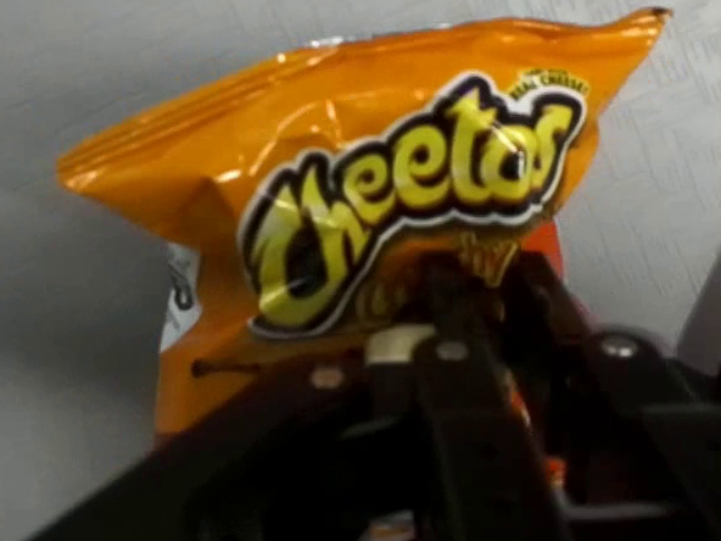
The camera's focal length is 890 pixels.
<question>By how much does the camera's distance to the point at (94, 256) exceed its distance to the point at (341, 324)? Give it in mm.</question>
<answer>54 mm</answer>
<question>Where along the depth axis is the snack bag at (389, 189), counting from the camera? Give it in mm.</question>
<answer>148 mm</answer>
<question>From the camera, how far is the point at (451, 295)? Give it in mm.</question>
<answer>144 mm</answer>
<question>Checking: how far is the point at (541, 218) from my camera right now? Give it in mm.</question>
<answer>153 mm</answer>
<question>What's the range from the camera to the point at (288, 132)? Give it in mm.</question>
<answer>145 mm</answer>
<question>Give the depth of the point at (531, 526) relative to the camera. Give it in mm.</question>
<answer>86 mm</answer>
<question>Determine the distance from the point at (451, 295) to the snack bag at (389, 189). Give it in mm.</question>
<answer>20 mm</answer>
